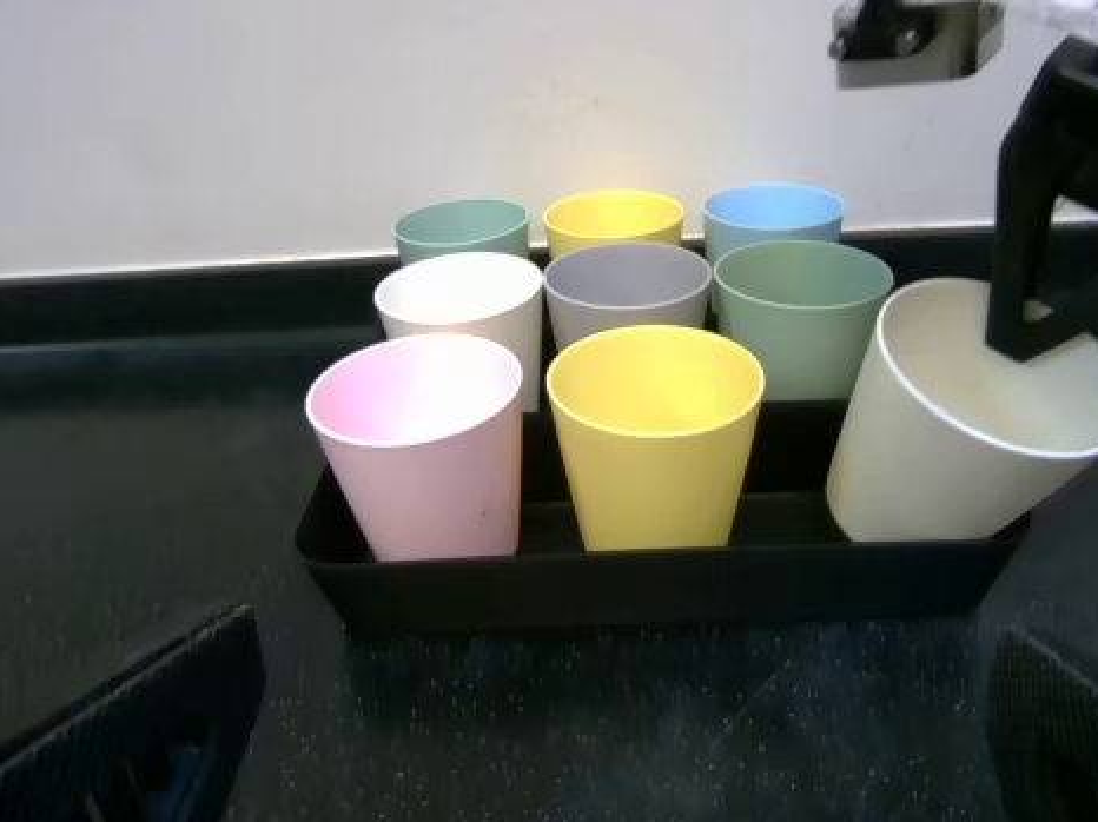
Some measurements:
1. I'm wondering whether the pale pink cup at (413, 403) is less wide than 51 mm.
a: Yes b: No
b
2. Quick one: depth of the yellow cup at (653, 387)?
a: 702 mm b: 200 mm c: 461 mm d: 303 mm
d
3. In the real world, how wide is the yellow cup at (653, 387)?
a: 64 mm b: 33 mm
a
